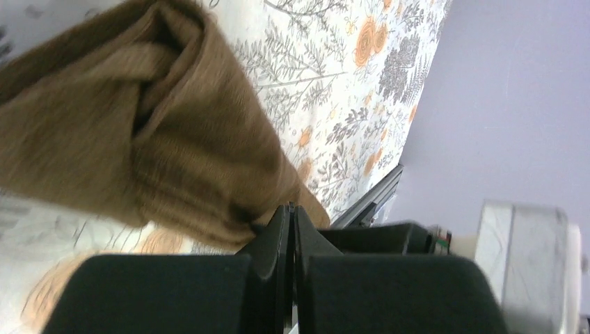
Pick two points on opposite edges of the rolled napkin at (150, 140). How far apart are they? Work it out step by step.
True span ≈ 9.1 cm
Opposite edges: (39, 200), (252, 86)
Span in the image = √((252 - 39)² + (200 - 86)²) = 242 px
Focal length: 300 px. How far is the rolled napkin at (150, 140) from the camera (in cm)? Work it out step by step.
Depth = focal length × true span / span in the image = 300 × 9.1 / 242 = 11.3 cm
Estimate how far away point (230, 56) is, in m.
0.129
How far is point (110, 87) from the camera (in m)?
0.101
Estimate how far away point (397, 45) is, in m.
0.379
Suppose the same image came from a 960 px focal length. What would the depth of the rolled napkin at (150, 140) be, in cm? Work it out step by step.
Depth = focal length × true span / span in the image = 960 × 9.1 / 242 = 36.1 cm
